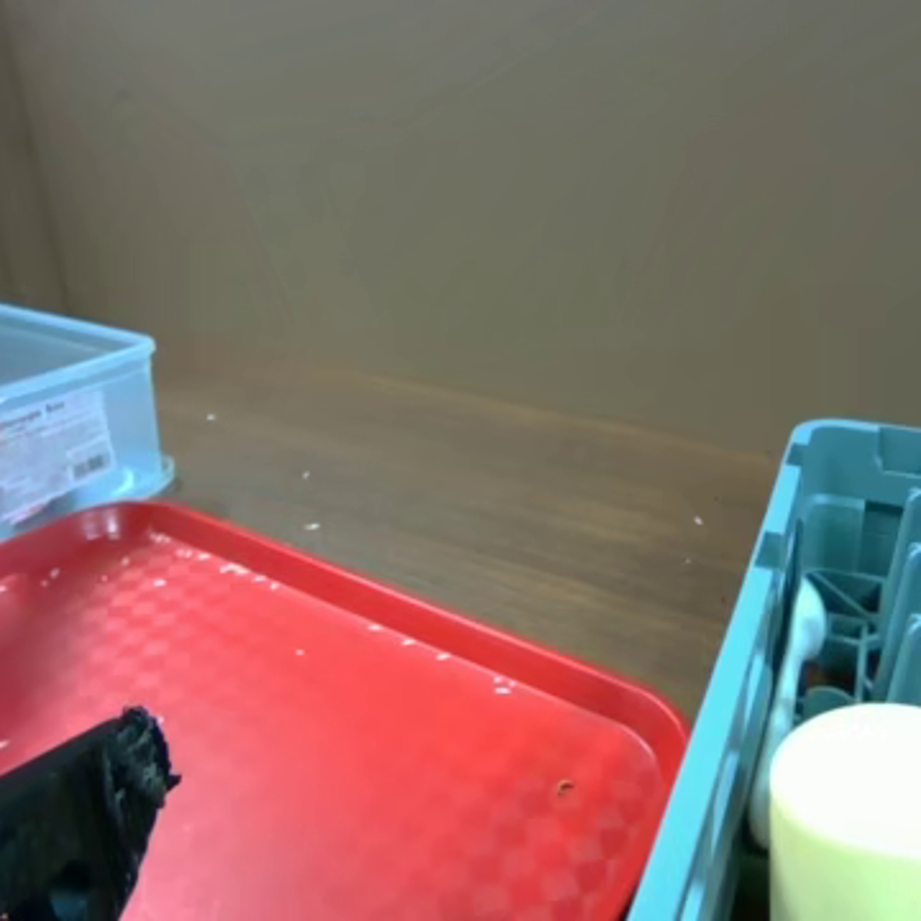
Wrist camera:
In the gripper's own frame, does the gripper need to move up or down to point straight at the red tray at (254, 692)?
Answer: down
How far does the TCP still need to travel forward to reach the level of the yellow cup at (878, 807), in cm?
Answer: 7.2 centimeters
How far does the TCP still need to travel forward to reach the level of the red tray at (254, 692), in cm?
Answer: 22.8 centimeters
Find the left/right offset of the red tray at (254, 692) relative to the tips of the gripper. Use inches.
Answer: 5.4 inches to the left
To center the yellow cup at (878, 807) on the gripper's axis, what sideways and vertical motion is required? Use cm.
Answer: 7.7 centimeters to the right, 8.5 centimeters down
